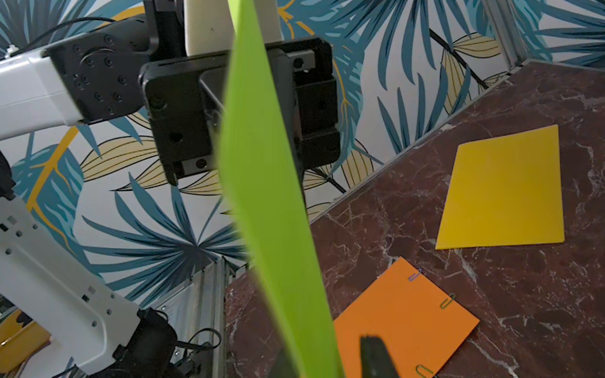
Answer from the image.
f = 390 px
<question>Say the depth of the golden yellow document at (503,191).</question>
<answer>I'd say 50.9 centimetres.</answer>
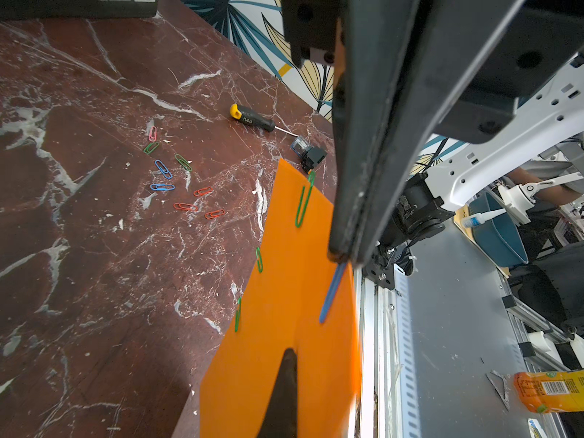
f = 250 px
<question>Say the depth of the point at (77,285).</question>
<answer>I'd say 22.5 centimetres.</answer>
